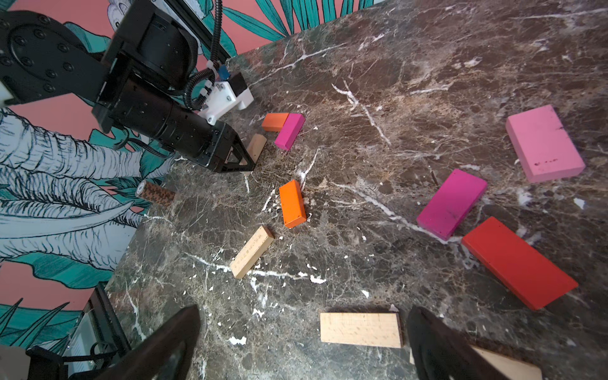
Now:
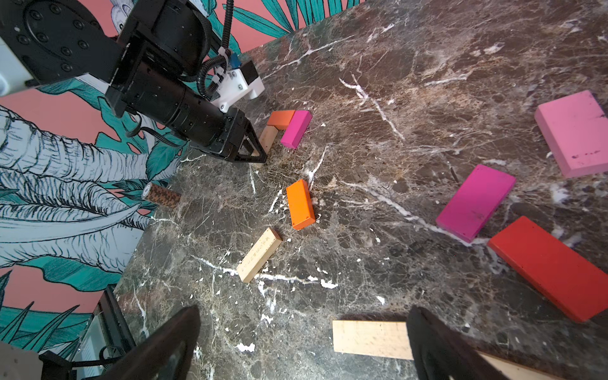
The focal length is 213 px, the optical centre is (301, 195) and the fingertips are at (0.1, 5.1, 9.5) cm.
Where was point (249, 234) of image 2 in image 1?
[242, 232]
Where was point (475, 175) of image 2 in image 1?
[451, 179]
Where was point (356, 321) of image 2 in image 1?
[342, 313]
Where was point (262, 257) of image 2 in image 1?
[254, 254]
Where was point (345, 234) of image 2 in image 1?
[334, 232]
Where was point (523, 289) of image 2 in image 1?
[491, 282]
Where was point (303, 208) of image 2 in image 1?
[295, 207]
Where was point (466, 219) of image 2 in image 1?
[443, 219]
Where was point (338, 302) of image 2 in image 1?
[326, 296]
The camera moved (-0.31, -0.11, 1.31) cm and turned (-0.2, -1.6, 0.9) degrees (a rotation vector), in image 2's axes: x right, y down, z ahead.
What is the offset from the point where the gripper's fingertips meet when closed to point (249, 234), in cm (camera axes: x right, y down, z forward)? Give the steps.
Match in image 1: (242, 232)
Lens distortion: small
Corrected for the turn = (242, 232) rotated by (0.2, 1.6, -0.9) degrees = (249, 232)
Shift in y = 232 - 234 = -2 px, too small to triangulate
Depth by eye ~ 34.2 cm
Right of the camera ~ -8.3 cm
Down from the camera ~ 5.8 cm
From the fingertips = (right, down, depth) - fingertips = (-8.3, 5.8, 34.2) - (0.1, 5.1, 9.5) = (-8.4, 0.7, 24.7) cm
Is that point where the fingertips would close? no
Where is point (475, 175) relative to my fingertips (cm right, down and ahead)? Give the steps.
Match in image 1: (451, 179)
Lens distortion: small
Corrected for the turn = (451, 179) rotated by (0.2, 1.6, -0.9) degrees = (460, 175)
Shift in x = 460 - 475 = -15 px
Pixels from centre = 460 - 301 = 159 px
Depth = (focal length * move right - pixels from centre * move ahead) / shift = (213 * (-0.31) - 159 * 1.31) / (-15) = (-66.03 - 208.29) / (-15) = -274.32 / (-15) = 18.3 cm
Right of the camera = (x - centre x) * depth / focal length = (475 - 301) * 18.3 / 213 = 14.9 cm
Down from the camera = (y - centre y) * depth / focal length = (175 - 195) * 18.3 / 213 = -1.7 cm
From the fingertips = (right, down, depth) - fingertips = (14.9, -1.7, 18.3) - (0.1, 5.1, 9.5) = (14.8, -6.8, 8.8) cm
Is that point where the fingertips would close? no
